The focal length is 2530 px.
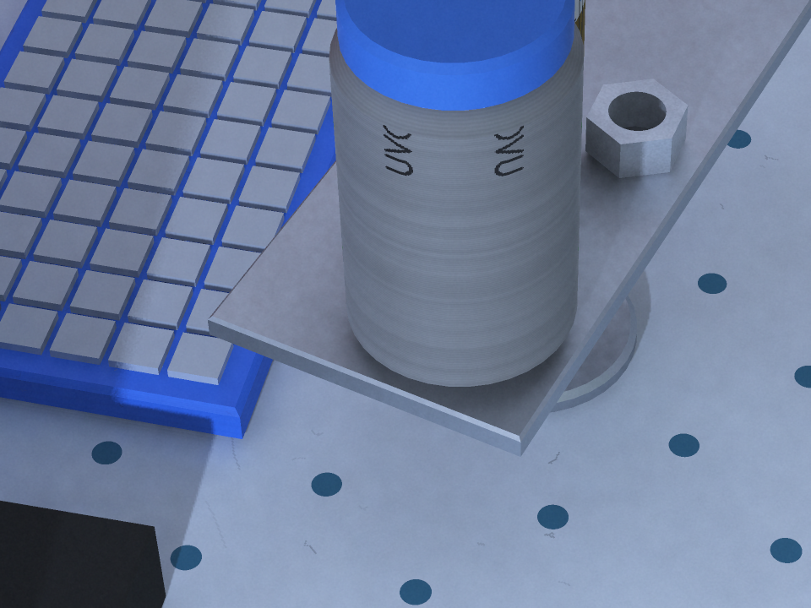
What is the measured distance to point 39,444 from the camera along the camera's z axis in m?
0.773

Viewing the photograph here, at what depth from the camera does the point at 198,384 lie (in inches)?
30.28

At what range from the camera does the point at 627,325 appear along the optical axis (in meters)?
0.789

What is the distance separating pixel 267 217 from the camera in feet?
2.669

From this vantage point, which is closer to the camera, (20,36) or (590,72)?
(590,72)

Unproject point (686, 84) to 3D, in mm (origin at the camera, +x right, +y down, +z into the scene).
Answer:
(84, -65, 753)

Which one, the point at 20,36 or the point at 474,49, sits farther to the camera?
the point at 20,36

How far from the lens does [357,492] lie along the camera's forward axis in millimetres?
756

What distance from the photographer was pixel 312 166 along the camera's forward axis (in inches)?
32.81

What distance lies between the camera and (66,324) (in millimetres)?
784

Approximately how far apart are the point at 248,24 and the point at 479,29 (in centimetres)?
29.4

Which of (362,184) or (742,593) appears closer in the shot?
(362,184)

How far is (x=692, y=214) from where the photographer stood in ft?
2.732

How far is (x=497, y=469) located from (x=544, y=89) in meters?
0.184

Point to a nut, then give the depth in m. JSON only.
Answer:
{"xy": [636, 111], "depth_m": 0.737}

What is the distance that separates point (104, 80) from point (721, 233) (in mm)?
215

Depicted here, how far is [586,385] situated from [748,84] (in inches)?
4.08

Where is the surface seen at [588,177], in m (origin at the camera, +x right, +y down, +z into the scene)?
(0.053, -0.036, 0.727)
